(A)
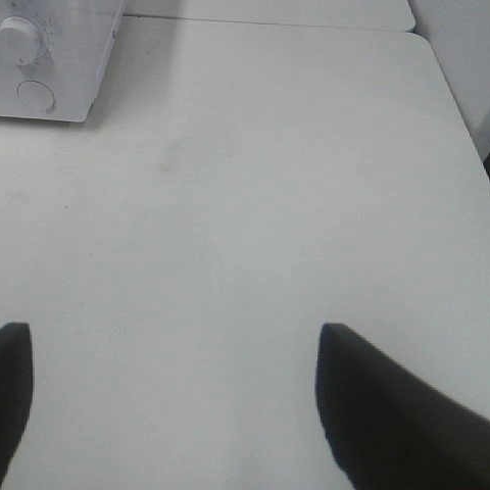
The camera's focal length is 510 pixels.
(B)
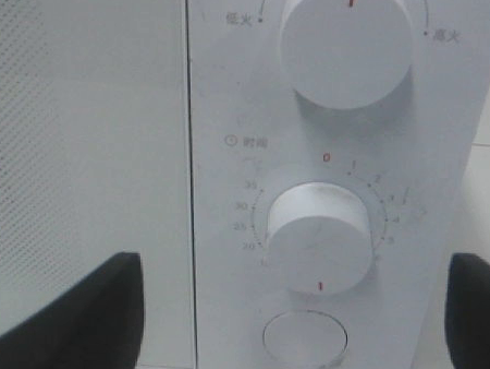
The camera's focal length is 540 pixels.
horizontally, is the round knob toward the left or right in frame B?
Right
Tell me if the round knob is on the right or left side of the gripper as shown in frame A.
Left
